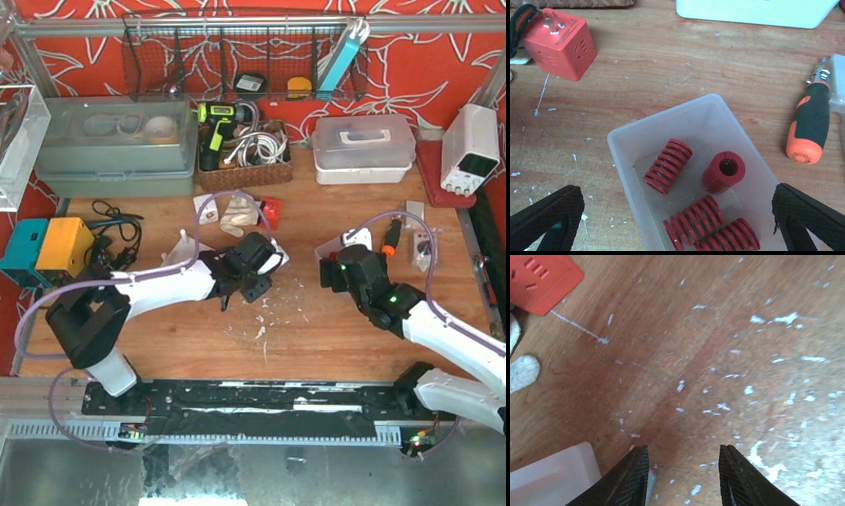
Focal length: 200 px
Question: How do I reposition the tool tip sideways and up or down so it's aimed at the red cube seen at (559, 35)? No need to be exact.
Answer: The move is 143 mm to the left and 59 mm up.

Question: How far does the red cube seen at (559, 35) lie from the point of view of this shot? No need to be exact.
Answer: The depth is 239 mm.

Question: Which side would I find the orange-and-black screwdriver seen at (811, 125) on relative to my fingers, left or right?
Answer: Right for the orange-and-black screwdriver seen at (811, 125).

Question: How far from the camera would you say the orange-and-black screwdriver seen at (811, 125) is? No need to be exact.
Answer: Its depth is about 221 mm.

